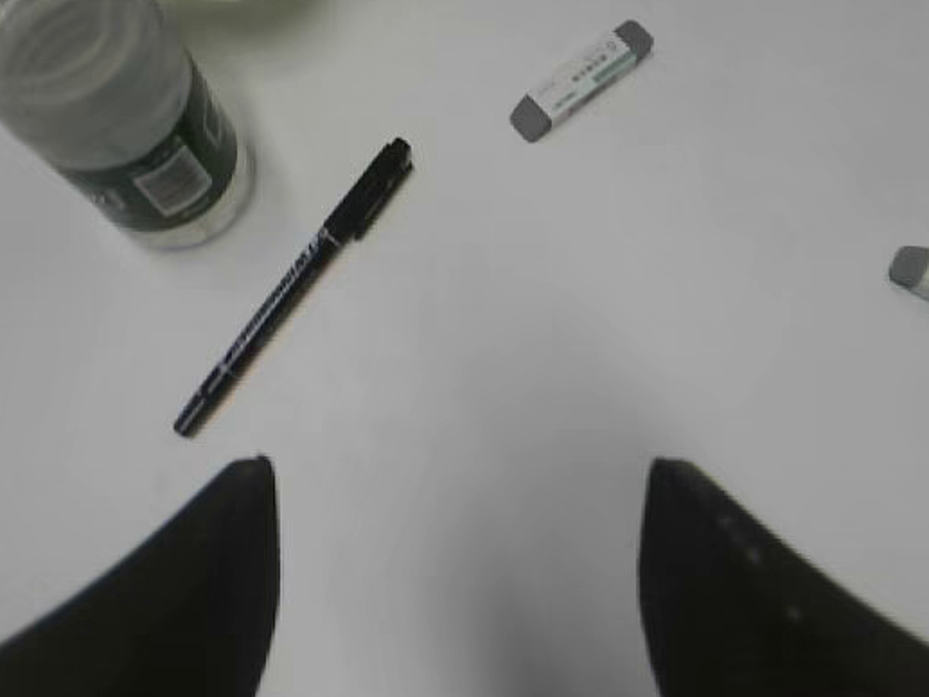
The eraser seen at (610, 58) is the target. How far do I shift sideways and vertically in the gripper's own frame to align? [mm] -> 66 millimeters to the right; 30 millimeters up
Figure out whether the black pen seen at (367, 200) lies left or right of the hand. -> Left
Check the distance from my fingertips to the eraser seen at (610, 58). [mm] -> 278 millimeters
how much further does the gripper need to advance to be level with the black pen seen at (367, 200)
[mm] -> 238 millimeters
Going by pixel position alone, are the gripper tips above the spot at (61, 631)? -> Yes
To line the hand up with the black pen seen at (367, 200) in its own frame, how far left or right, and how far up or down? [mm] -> 32 millimeters to the left; 22 millimeters down
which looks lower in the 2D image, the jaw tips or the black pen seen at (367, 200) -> The jaw tips
